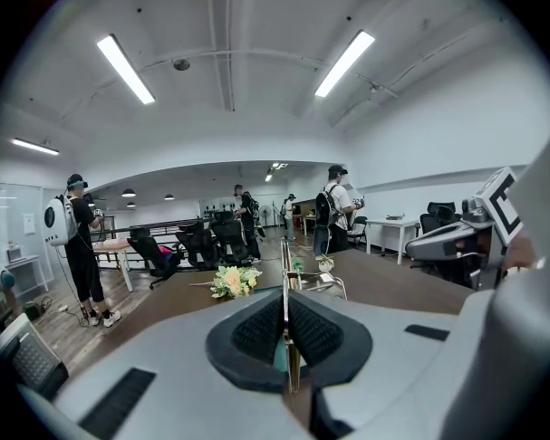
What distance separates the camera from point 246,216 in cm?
274.3

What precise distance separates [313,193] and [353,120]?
9.397 ft

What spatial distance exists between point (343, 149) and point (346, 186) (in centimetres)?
95.8

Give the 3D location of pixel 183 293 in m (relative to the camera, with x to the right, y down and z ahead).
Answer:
(-0.402, 0.323, 0.496)

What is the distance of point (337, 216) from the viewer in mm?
1537

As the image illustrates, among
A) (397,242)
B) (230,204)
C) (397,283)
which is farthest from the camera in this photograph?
(230,204)

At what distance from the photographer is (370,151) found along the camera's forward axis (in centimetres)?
232.9

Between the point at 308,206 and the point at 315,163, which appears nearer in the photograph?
the point at 315,163

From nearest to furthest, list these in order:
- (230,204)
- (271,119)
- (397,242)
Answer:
1. (397,242)
2. (271,119)
3. (230,204)

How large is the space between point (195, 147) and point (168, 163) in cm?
67.3

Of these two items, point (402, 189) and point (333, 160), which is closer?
point (402, 189)

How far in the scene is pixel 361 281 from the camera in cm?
48.9

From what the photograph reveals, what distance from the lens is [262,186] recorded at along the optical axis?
205.78 inches

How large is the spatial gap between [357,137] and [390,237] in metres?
2.377

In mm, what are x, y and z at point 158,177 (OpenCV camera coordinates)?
(-3679, -1309, 3461)

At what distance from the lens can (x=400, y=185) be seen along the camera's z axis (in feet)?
6.166

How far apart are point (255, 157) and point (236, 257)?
1.988 meters

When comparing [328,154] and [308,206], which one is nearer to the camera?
[328,154]

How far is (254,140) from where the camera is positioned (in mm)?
2641

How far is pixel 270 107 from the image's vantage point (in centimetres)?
258.6

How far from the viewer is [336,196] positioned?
5.044 feet

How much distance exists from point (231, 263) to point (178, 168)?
228.7 centimetres

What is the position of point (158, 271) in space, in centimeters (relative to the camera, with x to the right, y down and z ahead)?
(-167.6, 73.2, 155.8)
